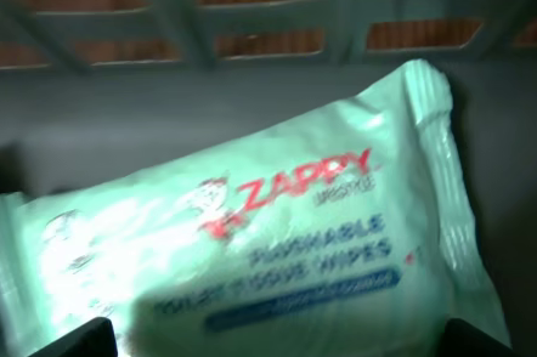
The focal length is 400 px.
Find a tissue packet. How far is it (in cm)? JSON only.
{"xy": [273, 260], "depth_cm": 9.8}
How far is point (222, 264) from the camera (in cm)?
9.9
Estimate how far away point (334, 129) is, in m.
0.100
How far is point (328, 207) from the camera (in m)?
0.096
